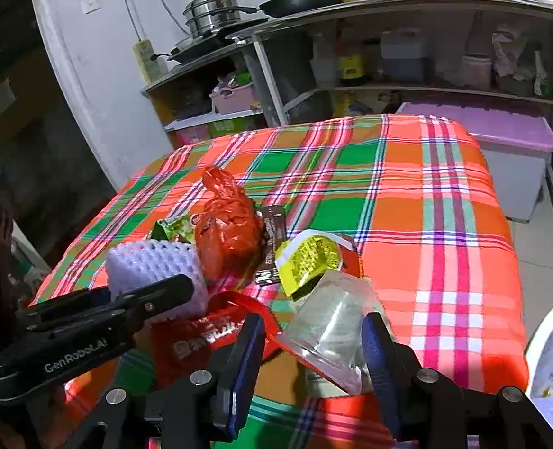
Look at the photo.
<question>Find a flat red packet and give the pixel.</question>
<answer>208,337</answer>
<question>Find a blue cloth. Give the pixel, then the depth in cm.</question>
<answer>I don't see a blue cloth.</answer>
